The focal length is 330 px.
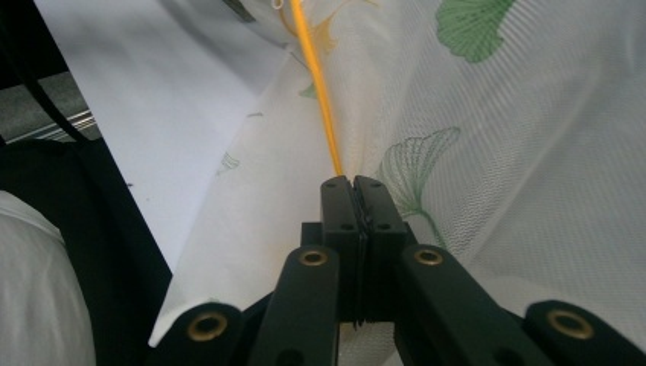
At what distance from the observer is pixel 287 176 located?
8.85 inches

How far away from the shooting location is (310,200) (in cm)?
21.5

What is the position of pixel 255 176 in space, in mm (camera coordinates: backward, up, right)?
(-226, 4, -46)

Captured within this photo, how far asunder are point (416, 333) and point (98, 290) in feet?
0.802

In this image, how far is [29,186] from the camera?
27.6 cm

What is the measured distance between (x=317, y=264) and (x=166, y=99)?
25.1cm

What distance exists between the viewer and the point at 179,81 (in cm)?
28.5

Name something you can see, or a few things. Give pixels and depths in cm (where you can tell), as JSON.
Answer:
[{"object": "white tabletop", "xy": [154, 84], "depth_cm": 28.4}, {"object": "pale sleeve", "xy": [34, 298], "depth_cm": 20.2}, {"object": "mesh bag", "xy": [524, 170]}]

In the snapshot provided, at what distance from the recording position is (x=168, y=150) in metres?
0.241

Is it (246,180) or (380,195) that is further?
(246,180)

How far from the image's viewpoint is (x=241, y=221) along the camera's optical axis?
20.8 cm

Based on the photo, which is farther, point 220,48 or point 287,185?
point 220,48

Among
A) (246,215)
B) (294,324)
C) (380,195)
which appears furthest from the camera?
(246,215)

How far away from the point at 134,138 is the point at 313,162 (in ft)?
0.449

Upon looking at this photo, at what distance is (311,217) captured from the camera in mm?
210

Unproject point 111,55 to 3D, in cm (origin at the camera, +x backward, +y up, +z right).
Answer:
(-30.7, 11.9, -19.7)

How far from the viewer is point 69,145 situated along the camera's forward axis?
330mm

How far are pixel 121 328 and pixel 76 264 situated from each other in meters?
0.059
